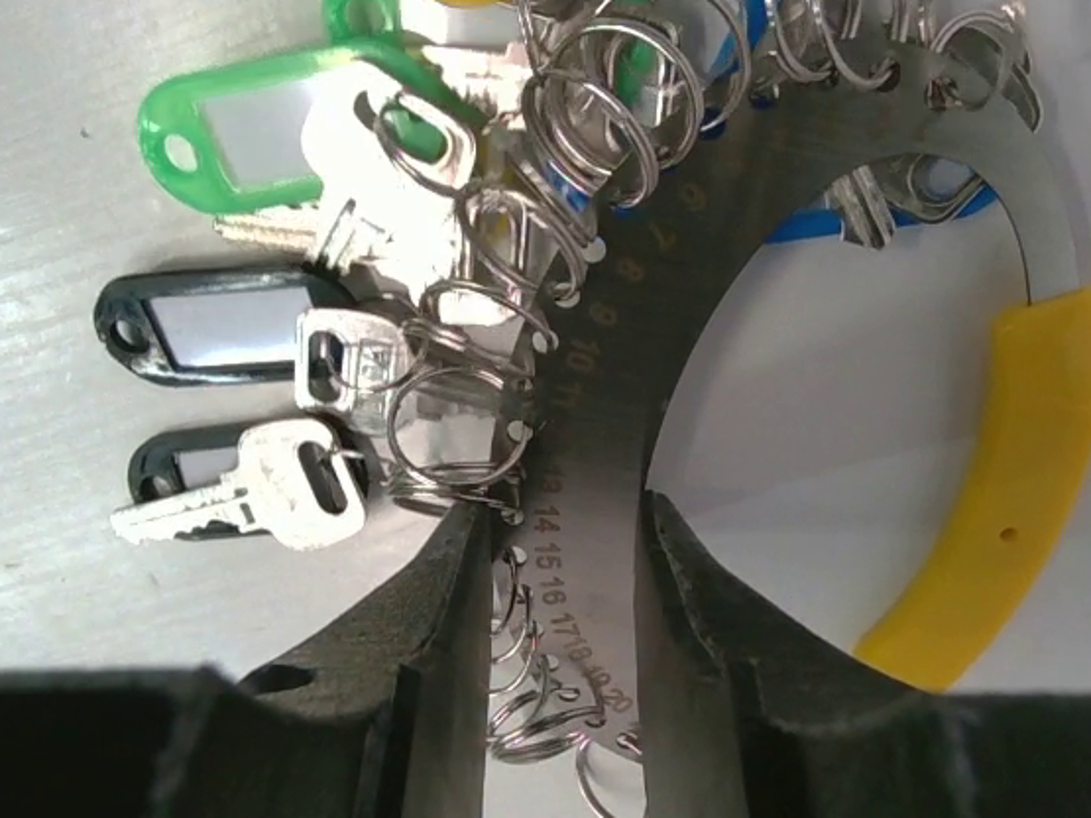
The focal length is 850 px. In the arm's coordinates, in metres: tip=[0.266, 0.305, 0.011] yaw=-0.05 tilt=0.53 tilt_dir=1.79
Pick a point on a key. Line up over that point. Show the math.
Key: at (284, 494)
Where the gripper would land: (566, 508)
Gap right in the picture ~ -0.053 m
Gap up in the picture ~ -0.002 m
Picture right, in the arm's axes = (cos(yaw), sin(yaw)) = (cos(-0.05), sin(-0.05)) = (0.999, -0.050)
Picture up, in the arm's axes = (-sin(yaw), cos(yaw)) = (0.050, 0.999)
Move = gap right * picture right + gap up * picture up = -0.053 * (0.999, -0.050) + (-0.002) * (0.050, 0.999) = (-0.053, 0.001) m
New position = tip + move = (0.266, 0.305) + (-0.053, 0.001) = (0.213, 0.306) m
Distance to move = sqrt((-0.053)**2 + 0.001**2) = 0.053 m
Lined up already (within 0.02 m)? 0.053 >= 0.02, so no
